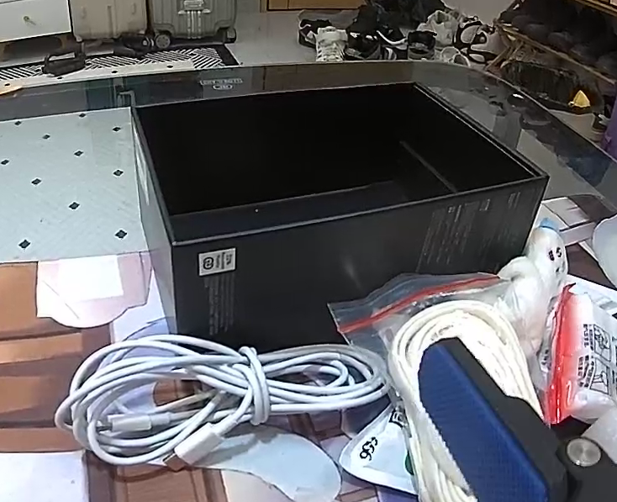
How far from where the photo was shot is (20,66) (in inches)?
62.89

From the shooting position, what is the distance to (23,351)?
20.5 cm

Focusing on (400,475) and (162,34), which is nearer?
(400,475)

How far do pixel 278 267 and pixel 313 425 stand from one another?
0.067 m

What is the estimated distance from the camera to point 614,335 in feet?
0.660

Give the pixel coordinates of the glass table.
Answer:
(7, 180)

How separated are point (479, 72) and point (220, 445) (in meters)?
0.540

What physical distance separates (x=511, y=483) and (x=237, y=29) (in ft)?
7.304

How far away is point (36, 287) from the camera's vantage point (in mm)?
237

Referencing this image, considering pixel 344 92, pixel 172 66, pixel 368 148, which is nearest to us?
pixel 344 92

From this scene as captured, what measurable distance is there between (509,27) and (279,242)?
192.4cm

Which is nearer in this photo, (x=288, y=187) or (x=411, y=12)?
(x=288, y=187)

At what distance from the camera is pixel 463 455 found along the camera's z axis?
96mm

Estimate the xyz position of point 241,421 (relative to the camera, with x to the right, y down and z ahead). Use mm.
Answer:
(-23, 65, 189)

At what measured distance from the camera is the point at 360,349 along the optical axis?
0.194m

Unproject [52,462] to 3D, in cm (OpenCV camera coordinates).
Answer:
(-9.2, 8.4, 16.7)

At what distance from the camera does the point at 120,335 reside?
0.223 m

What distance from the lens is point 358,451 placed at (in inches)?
7.28
